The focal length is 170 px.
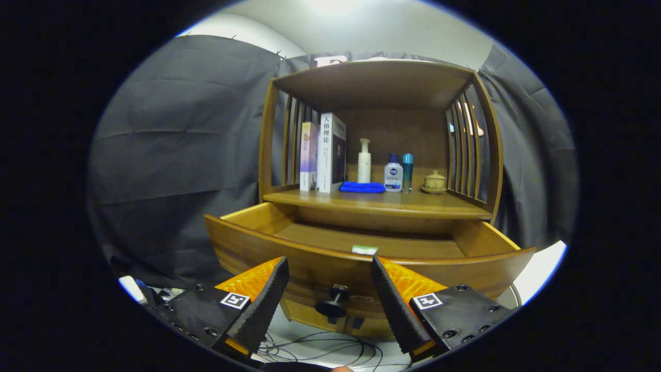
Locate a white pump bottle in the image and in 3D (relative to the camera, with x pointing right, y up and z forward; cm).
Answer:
(364,161), at (9.9, 12.0, 54.9)

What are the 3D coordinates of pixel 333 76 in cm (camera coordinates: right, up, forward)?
(-0.5, 36.8, 36.2)

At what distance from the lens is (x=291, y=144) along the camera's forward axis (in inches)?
20.68

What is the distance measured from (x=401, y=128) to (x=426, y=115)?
132mm

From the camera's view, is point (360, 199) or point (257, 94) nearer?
point (360, 199)

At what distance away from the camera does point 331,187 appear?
0.494m

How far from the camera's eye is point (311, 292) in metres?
0.184

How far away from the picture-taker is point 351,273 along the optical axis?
15.7 cm

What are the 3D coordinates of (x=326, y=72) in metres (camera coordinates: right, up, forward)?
(-0.023, 0.366, 0.338)

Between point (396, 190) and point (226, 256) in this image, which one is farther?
point (396, 190)

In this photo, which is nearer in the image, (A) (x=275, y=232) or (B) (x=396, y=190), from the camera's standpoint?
(A) (x=275, y=232)

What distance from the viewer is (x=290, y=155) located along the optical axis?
53.2 cm

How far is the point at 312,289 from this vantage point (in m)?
0.182

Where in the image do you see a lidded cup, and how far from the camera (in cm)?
[435,182], 46.6 cm

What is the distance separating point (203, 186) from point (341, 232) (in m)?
0.768

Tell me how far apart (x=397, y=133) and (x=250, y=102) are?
0.984 m

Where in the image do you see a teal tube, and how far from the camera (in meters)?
(407, 172), 0.510 meters

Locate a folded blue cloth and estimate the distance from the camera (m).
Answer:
[362,187], 0.499 m

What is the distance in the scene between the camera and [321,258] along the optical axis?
0.543 ft

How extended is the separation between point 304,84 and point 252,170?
0.673 meters

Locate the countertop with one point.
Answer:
(413, 202)

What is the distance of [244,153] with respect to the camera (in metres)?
0.867
